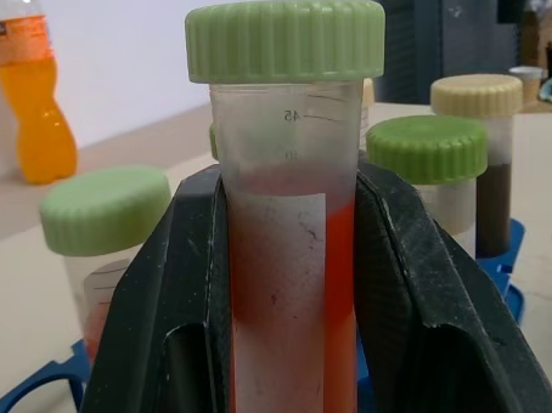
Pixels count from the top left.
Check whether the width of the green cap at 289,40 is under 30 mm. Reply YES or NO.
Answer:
YES
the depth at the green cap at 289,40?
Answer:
0.067 m
